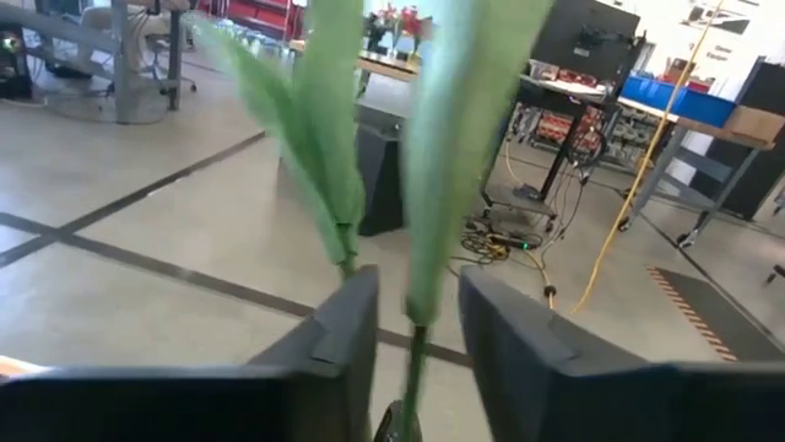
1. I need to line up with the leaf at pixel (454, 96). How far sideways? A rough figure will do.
right 4 mm
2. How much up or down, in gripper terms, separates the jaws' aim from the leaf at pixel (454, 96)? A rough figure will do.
up 50 mm
